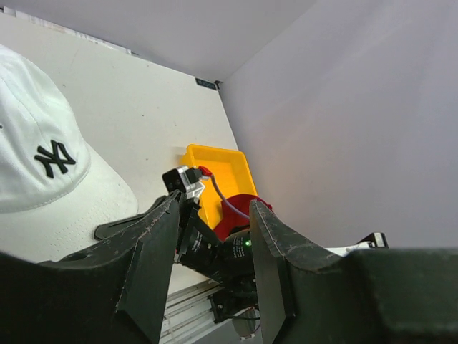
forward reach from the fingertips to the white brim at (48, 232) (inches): 1.9
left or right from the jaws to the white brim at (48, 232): left
